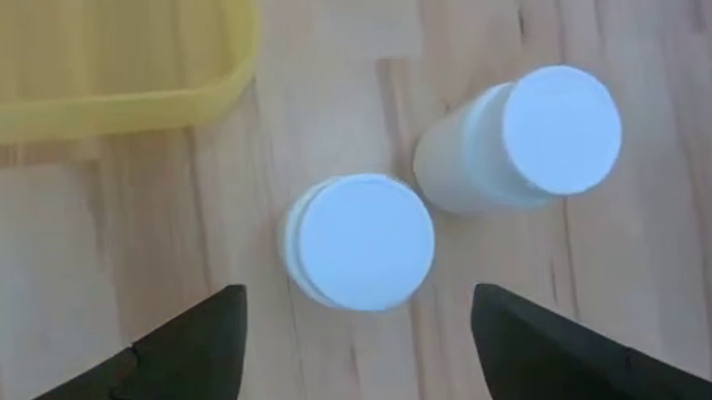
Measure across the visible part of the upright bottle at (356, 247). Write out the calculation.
Actual size ≈ 3.5 cm
Edges: (356, 174), (356, 310)
Size in the image = 310 - 174 = 136 px
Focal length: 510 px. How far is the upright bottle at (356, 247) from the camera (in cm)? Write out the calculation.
Distance from the camera = focal length × actual size / size in the image = 510 × 3.5 / 136 = 13.1 cm
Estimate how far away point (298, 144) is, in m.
0.20
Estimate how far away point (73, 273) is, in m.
0.19
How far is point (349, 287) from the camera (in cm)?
12.8
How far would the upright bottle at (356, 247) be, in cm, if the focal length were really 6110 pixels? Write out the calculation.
Distance from the camera = focal length × actual size / size in the image = 6110 × 3.5 / 136 = 157.2 cm
